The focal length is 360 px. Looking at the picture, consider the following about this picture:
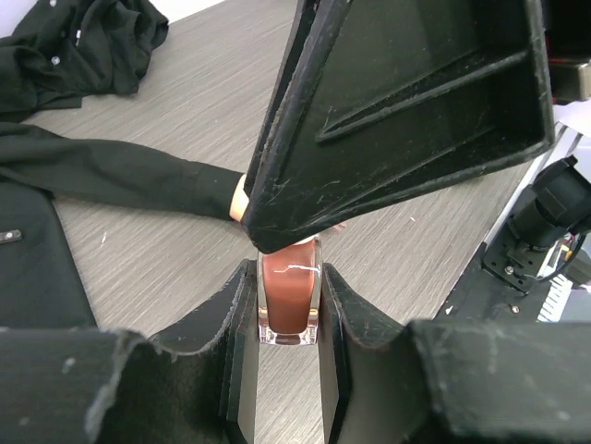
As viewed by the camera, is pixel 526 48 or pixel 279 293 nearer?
pixel 526 48

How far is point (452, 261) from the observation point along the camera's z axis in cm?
49.4

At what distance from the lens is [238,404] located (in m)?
0.079

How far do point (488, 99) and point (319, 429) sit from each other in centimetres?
36.6

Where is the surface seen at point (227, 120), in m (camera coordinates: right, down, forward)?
(-0.111, -0.167, 0.586)

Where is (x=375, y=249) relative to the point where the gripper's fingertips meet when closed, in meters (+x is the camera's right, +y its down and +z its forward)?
(0.110, 0.016, 0.340)

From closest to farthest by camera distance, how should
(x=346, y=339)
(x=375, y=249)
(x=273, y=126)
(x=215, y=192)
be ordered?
(x=346, y=339), (x=273, y=126), (x=215, y=192), (x=375, y=249)

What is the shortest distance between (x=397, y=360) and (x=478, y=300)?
48.7 centimetres

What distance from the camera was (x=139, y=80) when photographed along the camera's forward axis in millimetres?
610

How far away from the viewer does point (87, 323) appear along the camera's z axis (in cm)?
38.5

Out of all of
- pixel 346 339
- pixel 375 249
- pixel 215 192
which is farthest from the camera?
pixel 375 249

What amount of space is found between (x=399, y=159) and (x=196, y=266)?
384 mm

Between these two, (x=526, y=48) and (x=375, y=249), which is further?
(x=375, y=249)

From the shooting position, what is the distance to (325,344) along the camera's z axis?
0.099 metres

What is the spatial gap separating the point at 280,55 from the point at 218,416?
72.8 centimetres

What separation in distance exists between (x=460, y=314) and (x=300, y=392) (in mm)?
223

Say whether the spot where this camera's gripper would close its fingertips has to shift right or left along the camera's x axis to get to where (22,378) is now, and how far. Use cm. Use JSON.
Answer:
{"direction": "left", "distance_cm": 2.0}

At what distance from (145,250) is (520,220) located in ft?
1.667

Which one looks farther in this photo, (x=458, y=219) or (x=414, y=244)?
(x=458, y=219)

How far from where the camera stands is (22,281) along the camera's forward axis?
0.400 meters

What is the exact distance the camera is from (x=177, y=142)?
54.7 cm

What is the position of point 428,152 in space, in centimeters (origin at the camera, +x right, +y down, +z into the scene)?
(3.6, -2.0, 9.9)

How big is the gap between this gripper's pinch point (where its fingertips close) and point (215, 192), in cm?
32.3

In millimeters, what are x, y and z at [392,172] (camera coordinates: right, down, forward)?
(27, -14, 100)

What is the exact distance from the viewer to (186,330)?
0.080 m

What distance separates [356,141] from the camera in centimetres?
9.4

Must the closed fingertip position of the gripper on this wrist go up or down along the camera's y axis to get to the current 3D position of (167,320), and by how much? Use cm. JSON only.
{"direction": "down", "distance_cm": 9.0}
